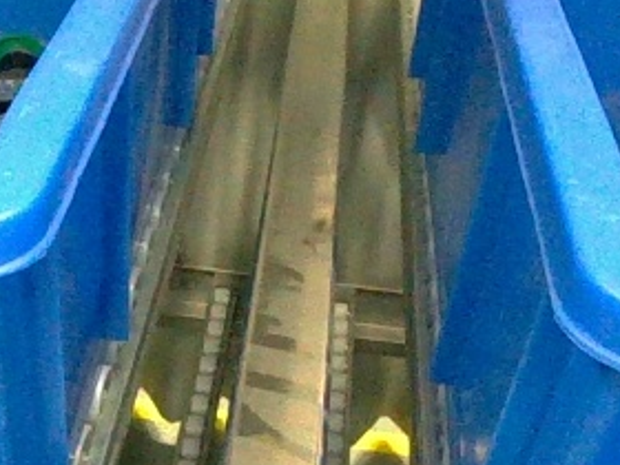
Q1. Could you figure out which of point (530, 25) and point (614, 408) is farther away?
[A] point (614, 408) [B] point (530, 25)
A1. B

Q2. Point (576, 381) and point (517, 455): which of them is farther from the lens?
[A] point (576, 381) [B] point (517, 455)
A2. B

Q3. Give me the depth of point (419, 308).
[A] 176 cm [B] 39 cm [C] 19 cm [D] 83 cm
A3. B

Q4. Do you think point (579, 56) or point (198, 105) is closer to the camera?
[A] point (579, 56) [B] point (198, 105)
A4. A

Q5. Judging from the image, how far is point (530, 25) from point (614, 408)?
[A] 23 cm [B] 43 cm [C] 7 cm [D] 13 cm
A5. D

